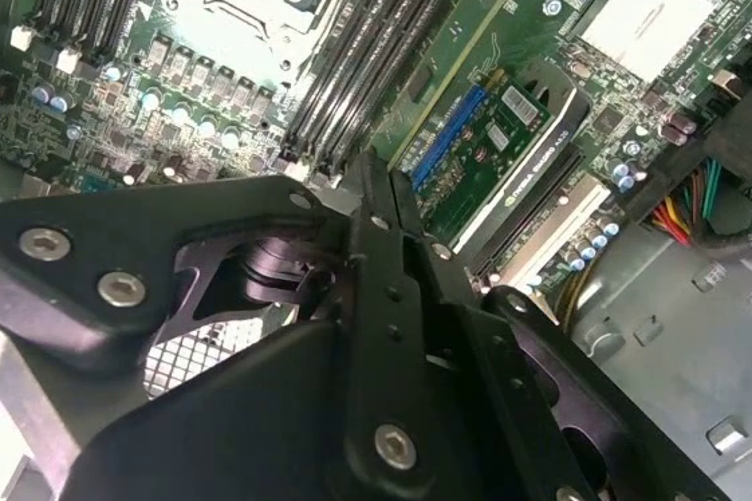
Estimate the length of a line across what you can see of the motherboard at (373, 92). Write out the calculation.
Physical size ≈ 35.1 cm
Edges: (0, 92), (719, 92)
Size in pixels = 719 - 0 = 719 px
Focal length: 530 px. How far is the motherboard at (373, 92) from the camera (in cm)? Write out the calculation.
Depth = focal length * physical size / size in pixels = 530 * 35.1 / 719 = 25.9 cm
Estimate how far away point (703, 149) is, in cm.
24.6
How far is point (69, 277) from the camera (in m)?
0.071
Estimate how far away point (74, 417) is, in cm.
6.5
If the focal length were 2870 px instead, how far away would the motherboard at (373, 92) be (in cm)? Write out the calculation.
Depth = focal length * physical size / size in pixels = 2870 * 35.1 / 719 = 140.1 cm
